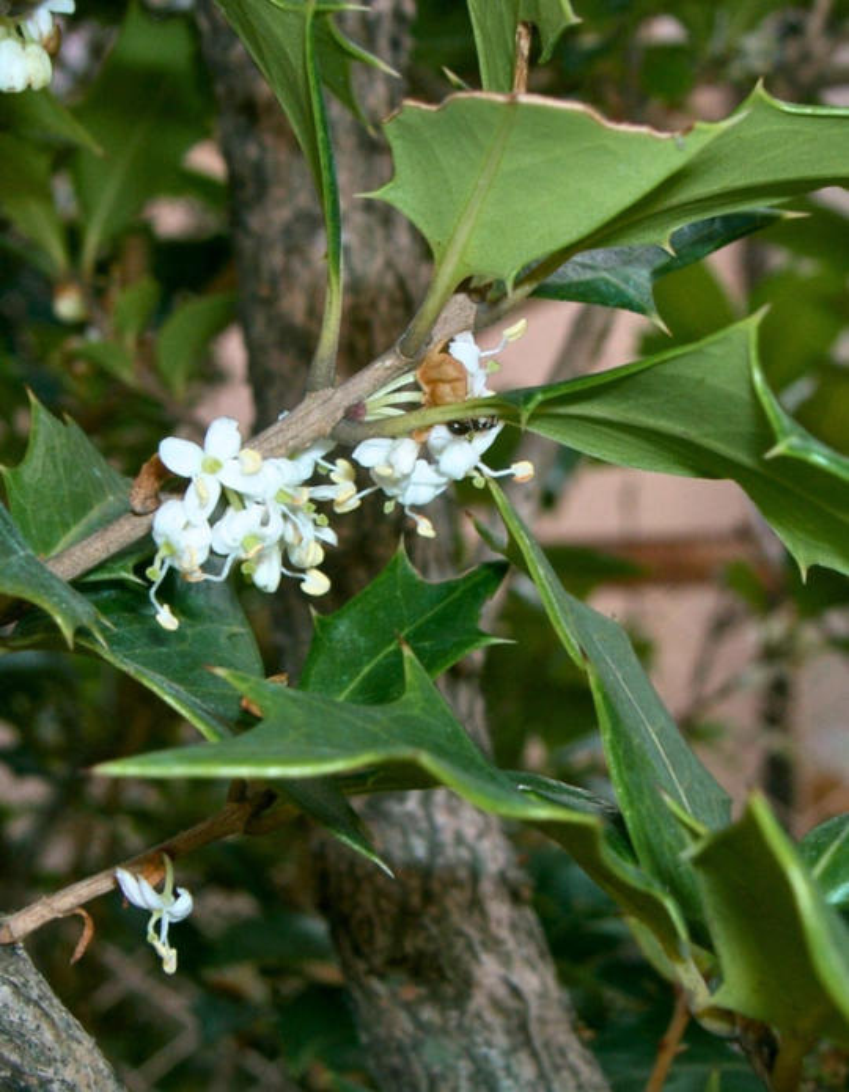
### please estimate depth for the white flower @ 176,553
Roughly 172 millimeters from the viewpoint.

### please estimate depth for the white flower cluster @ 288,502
Roughly 176 millimeters from the viewpoint.

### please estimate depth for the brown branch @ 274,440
Roughly 174 millimeters from the viewpoint.

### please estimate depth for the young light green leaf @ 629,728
Roughly 177 millimeters from the viewpoint.

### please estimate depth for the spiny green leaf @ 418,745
Roughly 151 millimeters from the viewpoint.

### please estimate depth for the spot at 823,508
Roughly 166 millimeters from the viewpoint.

